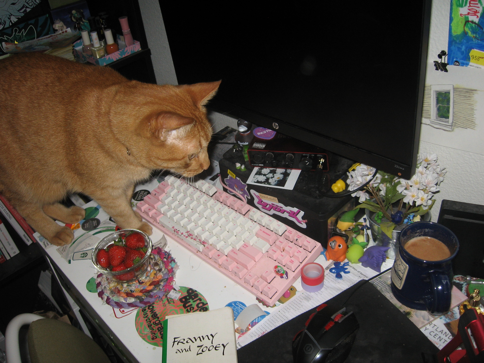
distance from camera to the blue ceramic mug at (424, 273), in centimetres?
61.2 centimetres.

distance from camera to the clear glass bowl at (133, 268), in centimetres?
73.0 centimetres.

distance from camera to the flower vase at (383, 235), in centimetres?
71.6 centimetres.

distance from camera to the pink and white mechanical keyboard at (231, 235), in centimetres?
76.3 centimetres.

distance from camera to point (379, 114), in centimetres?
62.5 centimetres.

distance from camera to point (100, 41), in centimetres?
104.6 centimetres.

